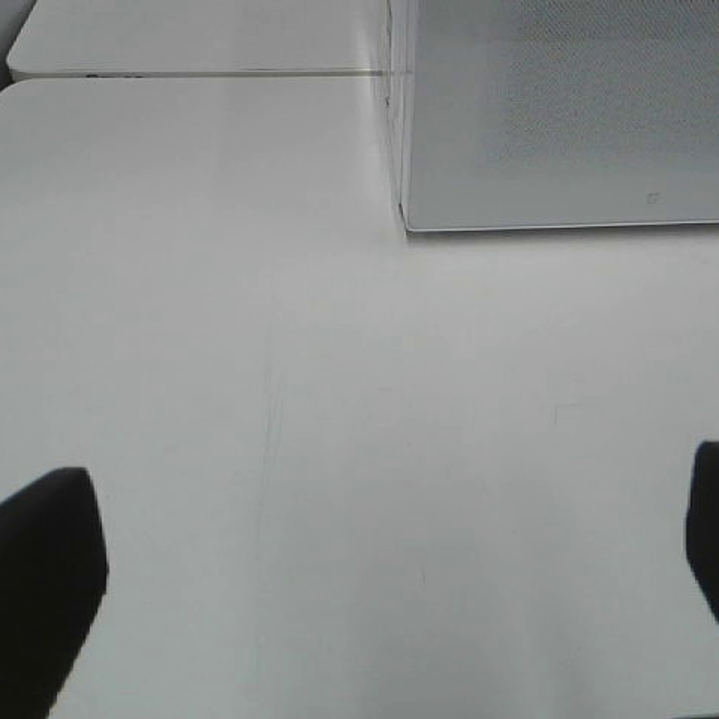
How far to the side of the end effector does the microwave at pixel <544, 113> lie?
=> Right by 97 millimeters.
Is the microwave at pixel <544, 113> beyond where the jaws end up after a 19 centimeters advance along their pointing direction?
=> Yes.
